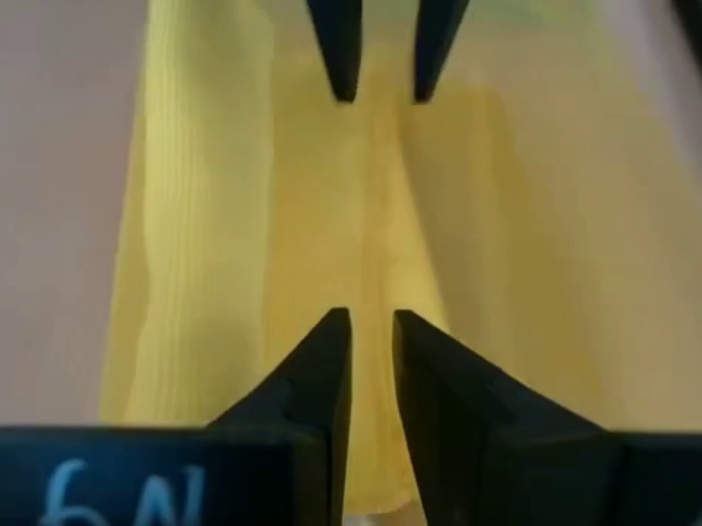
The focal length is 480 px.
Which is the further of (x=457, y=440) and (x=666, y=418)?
(x=666, y=418)

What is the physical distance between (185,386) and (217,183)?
91mm

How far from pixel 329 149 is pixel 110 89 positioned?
0.11 metres

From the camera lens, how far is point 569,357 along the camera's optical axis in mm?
202

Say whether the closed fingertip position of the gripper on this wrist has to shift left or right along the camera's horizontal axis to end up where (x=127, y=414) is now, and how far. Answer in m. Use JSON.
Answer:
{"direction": "left", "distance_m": 0.081}

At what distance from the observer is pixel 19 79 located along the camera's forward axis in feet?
0.72

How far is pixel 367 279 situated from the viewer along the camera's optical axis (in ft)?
0.64

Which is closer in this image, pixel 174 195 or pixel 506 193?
pixel 174 195

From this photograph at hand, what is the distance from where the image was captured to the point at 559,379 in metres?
0.20

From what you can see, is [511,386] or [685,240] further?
[685,240]

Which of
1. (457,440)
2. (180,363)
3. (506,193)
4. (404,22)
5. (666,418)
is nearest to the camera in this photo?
(457,440)

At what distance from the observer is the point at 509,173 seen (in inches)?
9.64

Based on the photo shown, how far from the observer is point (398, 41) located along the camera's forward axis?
27.7 cm

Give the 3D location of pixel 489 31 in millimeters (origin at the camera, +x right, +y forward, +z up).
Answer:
(85, 299, 144)

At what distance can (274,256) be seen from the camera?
197mm

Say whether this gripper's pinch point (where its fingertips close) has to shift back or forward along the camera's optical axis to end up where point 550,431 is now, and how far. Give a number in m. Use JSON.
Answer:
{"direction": "back", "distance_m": 0.050}

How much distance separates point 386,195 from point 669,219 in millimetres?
147

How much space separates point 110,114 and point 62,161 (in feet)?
0.11

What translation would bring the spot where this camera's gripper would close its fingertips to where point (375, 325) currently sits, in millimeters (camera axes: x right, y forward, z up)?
(6, 76, -6)

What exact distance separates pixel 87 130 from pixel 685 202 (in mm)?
301

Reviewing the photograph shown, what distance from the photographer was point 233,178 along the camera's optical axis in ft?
0.70

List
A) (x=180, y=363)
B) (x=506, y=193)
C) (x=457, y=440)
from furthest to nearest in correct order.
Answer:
1. (x=506, y=193)
2. (x=180, y=363)
3. (x=457, y=440)

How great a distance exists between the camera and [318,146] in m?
0.23

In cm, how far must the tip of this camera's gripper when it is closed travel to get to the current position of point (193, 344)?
9.0

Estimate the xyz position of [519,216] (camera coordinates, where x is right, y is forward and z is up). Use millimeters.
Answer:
(81, 233, 22)

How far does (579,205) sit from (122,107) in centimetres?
23.1

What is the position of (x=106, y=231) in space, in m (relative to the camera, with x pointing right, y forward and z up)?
(-0.102, 0.190, 0.013)
